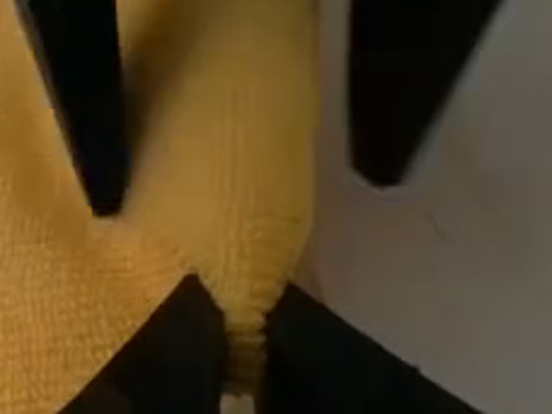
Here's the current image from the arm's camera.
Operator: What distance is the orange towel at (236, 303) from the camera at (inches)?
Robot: 4.0 inches
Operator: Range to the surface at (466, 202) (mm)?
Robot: 173 millimetres
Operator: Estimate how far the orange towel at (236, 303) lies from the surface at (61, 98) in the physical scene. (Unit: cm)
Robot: 3.6 centimetres
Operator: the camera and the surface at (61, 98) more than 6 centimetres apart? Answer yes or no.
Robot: yes
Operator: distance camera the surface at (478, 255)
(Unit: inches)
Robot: 6.6 inches
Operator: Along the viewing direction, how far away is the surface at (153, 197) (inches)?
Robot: 4.4 inches
